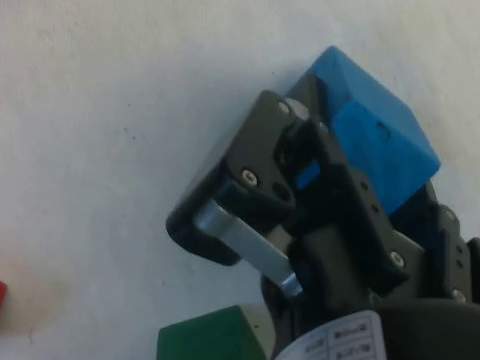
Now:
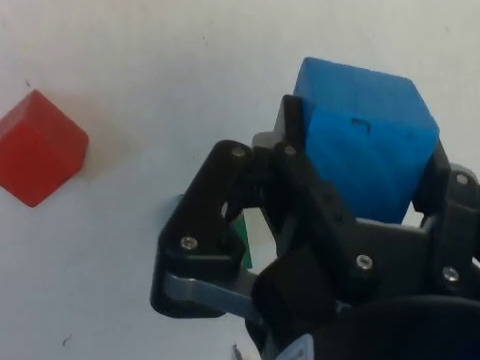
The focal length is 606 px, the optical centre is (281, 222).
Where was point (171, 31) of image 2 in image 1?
[70, 130]
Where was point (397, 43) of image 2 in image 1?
[444, 72]
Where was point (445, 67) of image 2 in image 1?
out of view
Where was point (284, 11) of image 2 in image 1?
[240, 64]
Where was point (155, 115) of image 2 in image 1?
[89, 243]
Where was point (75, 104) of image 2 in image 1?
out of view
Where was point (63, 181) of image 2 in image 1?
out of view
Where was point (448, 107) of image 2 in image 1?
out of view
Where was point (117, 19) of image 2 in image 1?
out of view
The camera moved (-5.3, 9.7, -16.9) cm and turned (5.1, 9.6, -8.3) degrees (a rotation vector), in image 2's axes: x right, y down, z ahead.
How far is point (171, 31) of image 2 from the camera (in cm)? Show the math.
In image 1: (70, 130)
Lens distortion: small
Corrected for the turn = (70, 130) rotated by (-5.1, -9.6, 8.3) degrees = (-35, 141)
Shift in x = -35 - 171 = -206 px
Pixels from centre = -35 - 281 = -316 px
Depth = (focal length * move right - pixels from centre * move ahead) / shift = (606 * (-5.3) - (-316) * (-16.9)) / (-206) = (-3211.8 - 5340.4) / (-206) = -8552.2 / (-206) = 41.5 cm
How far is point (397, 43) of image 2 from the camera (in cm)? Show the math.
In image 1: (444, 72)
Lens distortion: small
Corrected for the turn = (444, 72) rotated by (-5.1, -9.6, 8.3) degrees = (352, 149)
Shift in y = 149 - 43 = 106 px
Pixels from centre = 149 - 222 = -73 px
Depth = (focal length * move down - pixels from centre * move ahead) / shift = (606 * 9.7 - (-73) * (-16.9)) / 106 = (5878.2 - 1233.7) / 106 = 4644.5 / 106 = 43.8 cm
